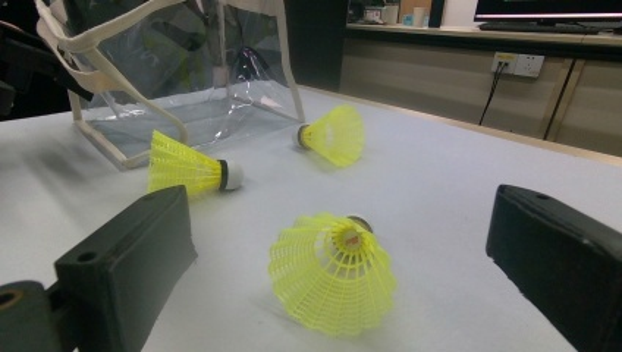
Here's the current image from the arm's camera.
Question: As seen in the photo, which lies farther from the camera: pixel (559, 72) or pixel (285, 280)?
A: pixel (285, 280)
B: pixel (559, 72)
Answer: B

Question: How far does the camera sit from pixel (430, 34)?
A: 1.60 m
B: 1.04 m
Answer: A

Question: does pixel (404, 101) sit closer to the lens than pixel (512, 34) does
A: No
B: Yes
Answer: A

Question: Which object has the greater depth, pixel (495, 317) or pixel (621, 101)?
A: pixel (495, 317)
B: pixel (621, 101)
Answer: B

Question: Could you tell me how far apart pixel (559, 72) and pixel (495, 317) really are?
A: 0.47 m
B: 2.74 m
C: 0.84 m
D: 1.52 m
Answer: D

